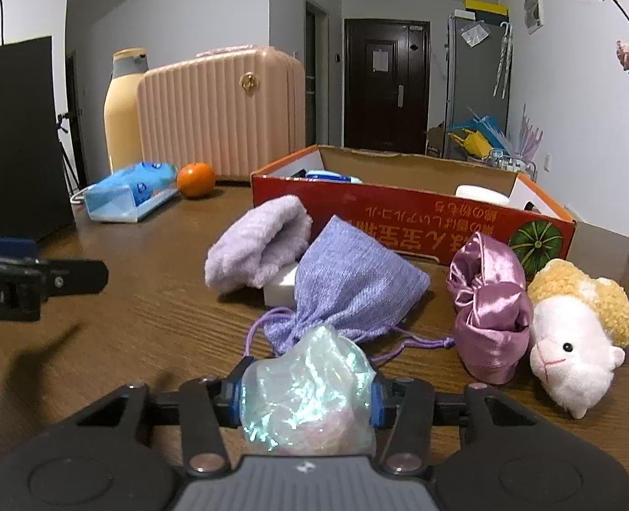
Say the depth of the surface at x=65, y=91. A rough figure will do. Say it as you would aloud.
One hundred ninety-seven centimetres
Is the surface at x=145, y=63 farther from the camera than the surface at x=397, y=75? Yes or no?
No
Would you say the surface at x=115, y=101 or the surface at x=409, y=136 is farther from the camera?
The surface at x=409, y=136
